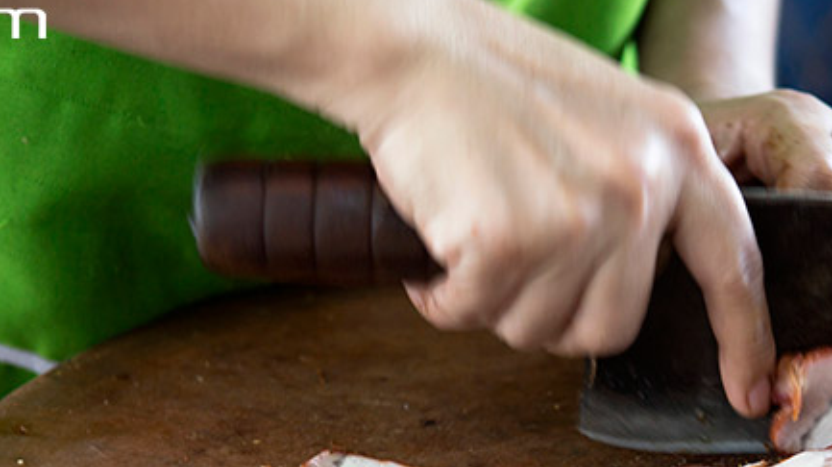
Width across the brown knife handle at (304,225), please. [centimetres] Just the number. 3.6
Report the depth value at the brown knife handle at (304,225). [centimetres] Just the number. 67.5
